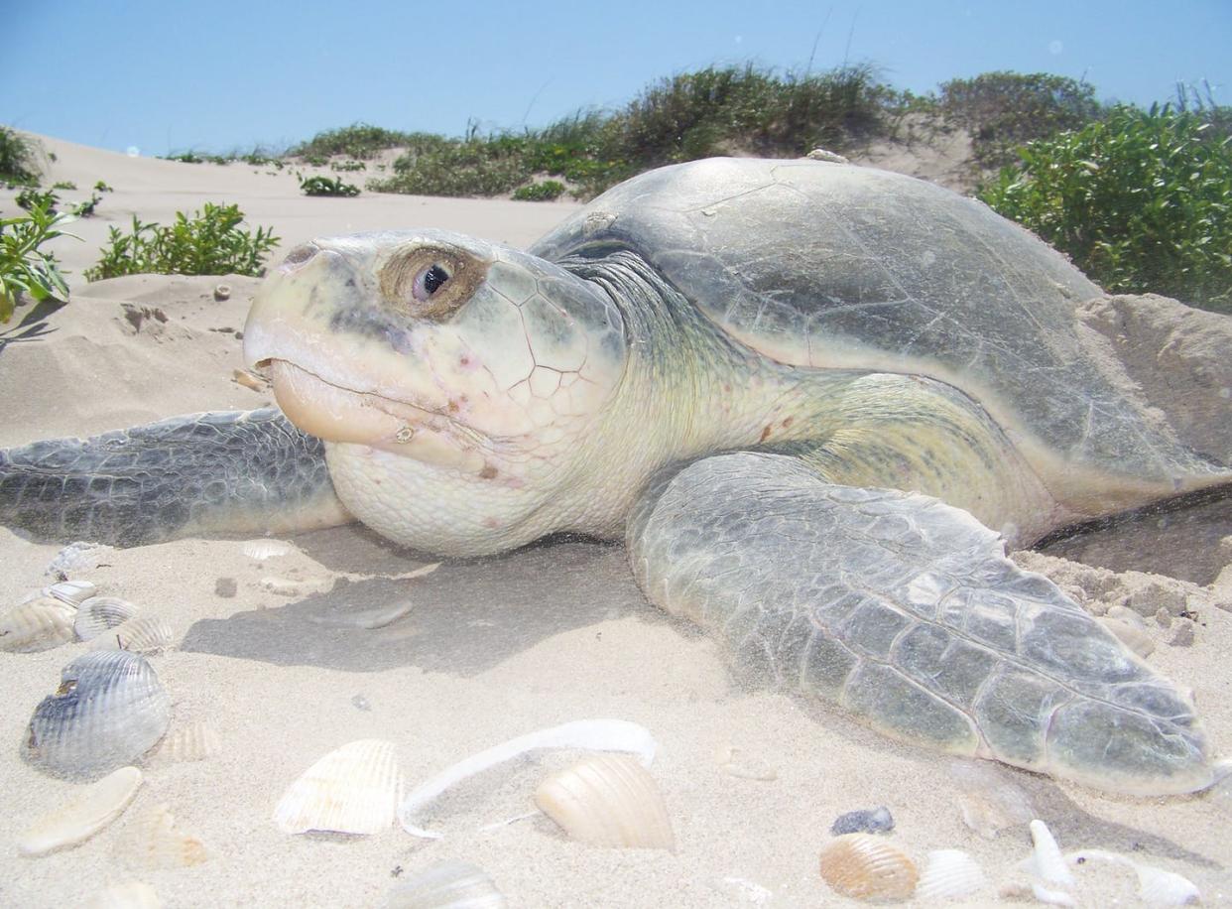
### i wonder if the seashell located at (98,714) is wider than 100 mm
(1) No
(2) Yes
1

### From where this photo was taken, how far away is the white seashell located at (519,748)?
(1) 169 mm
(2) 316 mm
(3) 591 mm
2

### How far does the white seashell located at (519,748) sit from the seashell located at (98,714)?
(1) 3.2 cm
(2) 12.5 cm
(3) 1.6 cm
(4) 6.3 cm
2

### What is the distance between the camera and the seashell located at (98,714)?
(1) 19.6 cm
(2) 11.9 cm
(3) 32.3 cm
3

